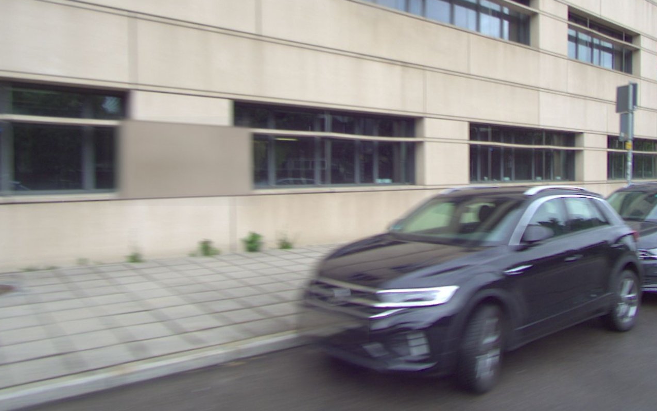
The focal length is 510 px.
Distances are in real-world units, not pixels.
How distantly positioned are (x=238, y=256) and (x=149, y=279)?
2.31m

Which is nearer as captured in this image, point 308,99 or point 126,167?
point 126,167

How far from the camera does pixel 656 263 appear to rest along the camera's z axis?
639cm

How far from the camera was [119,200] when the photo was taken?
8.76 metres

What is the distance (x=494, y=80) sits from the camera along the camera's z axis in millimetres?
14648

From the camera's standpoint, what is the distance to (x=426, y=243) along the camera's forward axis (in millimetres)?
4781

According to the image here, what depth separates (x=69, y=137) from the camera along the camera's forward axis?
8802mm

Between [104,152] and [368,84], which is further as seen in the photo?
[368,84]

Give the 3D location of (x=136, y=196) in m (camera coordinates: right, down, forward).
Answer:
(-3.27, -0.15, 8.93)

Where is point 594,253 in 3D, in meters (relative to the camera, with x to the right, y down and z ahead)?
(2.57, 0.45, 4.84)

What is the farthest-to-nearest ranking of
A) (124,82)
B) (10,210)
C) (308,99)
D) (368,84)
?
(368,84) → (308,99) → (124,82) → (10,210)

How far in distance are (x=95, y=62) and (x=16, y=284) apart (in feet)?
11.5

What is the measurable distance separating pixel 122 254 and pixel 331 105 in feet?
17.0

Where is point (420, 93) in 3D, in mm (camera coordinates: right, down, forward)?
(2374, -2761, 12878)

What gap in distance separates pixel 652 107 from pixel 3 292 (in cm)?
2368

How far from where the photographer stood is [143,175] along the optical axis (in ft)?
29.5

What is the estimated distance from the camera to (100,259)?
8623 millimetres

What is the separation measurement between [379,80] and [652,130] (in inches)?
613

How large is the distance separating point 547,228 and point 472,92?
10512mm

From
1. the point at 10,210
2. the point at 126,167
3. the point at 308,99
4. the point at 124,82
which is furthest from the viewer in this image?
the point at 308,99

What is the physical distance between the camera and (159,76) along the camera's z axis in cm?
902

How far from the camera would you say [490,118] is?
14.6 m
